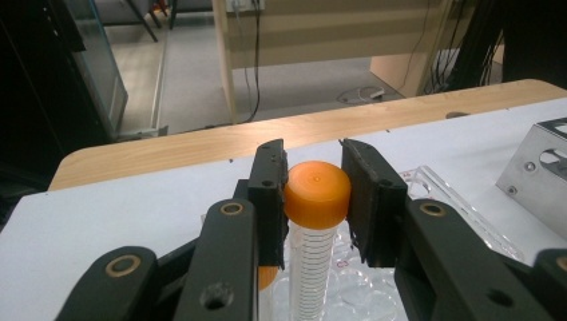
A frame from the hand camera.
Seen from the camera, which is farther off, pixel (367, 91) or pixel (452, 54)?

pixel (367, 91)

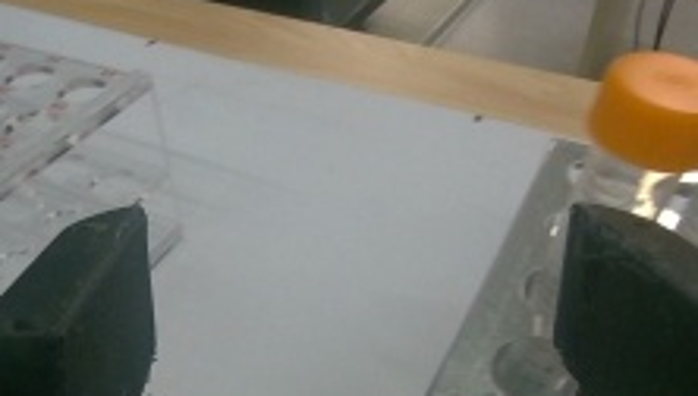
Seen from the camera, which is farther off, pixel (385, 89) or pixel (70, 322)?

pixel (385, 89)

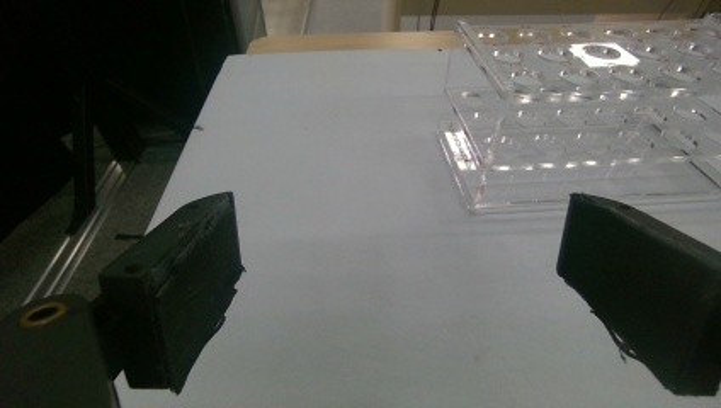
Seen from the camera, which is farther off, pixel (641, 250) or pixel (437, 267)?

pixel (437, 267)

